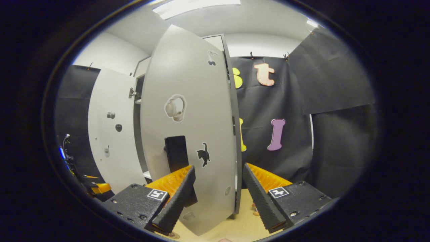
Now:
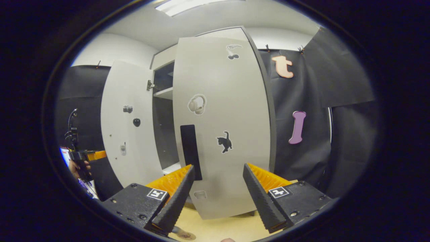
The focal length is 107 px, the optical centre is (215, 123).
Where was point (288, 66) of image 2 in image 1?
[270, 73]
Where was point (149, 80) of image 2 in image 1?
[131, 88]
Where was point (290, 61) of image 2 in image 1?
[272, 68]
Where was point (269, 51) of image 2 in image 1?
[253, 59]
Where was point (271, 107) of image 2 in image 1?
[237, 117]
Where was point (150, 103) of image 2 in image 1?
[131, 110]
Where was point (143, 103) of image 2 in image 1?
[125, 110]
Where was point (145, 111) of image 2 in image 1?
[127, 118]
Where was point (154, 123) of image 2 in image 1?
[134, 129]
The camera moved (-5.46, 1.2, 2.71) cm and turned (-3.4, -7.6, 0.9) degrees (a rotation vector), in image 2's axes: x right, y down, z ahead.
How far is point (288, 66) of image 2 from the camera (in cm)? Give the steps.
Match in image 1: (270, 73)
Lens distortion: too large to triangulate
Depth by eye ≈ 60.5 cm
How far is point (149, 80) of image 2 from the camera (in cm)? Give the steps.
Match in image 1: (131, 88)
Lens distortion: too large to triangulate
Depth by eye ≈ 39.5 cm
